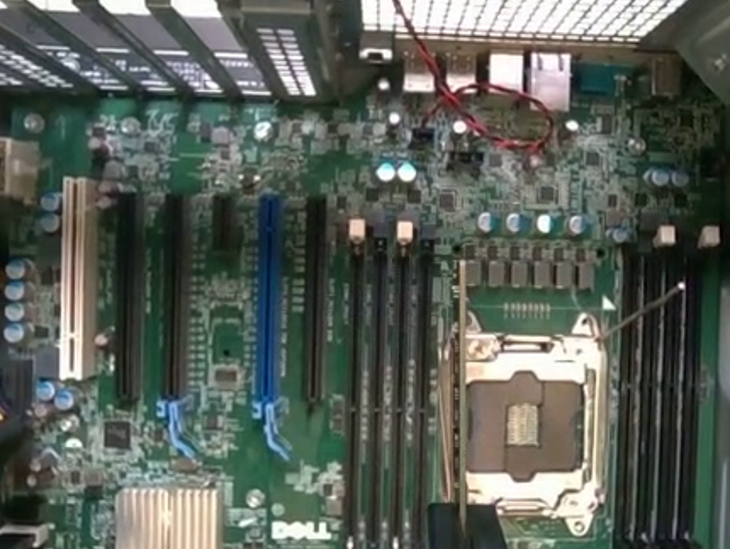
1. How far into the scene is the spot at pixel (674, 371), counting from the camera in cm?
29.8
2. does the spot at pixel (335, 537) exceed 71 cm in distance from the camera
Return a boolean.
False
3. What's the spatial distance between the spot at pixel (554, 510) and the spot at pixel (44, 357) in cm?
23.8
